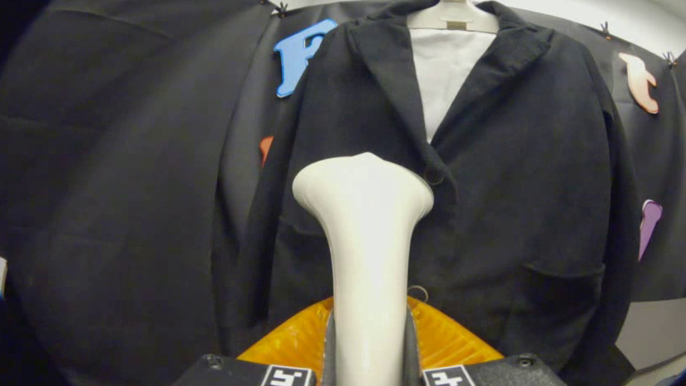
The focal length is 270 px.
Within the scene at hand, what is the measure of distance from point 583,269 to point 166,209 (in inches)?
35.76

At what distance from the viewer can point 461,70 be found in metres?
0.249

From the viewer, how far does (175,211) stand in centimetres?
70.2

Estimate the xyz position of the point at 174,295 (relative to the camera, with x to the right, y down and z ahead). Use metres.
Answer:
(-0.574, 0.383, 0.690)

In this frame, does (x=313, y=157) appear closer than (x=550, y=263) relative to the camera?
No

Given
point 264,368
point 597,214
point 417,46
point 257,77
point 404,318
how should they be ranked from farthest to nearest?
1. point 257,77
2. point 417,46
3. point 597,214
4. point 404,318
5. point 264,368

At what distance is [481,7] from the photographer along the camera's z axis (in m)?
0.269

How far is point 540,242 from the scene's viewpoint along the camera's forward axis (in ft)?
0.598

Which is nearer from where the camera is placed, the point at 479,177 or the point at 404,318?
the point at 404,318

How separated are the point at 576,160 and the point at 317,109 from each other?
0.287 meters

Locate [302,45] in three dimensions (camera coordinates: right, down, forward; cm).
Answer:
(-16.6, -61.2, 82.9)

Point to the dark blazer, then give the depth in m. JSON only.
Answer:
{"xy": [525, 179], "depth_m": 0.200}

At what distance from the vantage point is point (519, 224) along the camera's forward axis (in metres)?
0.193

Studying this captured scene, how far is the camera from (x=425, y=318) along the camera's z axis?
0.111 meters

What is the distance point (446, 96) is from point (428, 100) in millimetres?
19

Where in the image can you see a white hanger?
(453, 11)

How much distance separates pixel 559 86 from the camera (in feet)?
0.647

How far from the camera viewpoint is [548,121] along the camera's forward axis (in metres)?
0.199

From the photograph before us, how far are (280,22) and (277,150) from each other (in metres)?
0.978

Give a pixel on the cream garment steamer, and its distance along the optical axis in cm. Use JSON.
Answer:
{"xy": [365, 263], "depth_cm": 12.1}
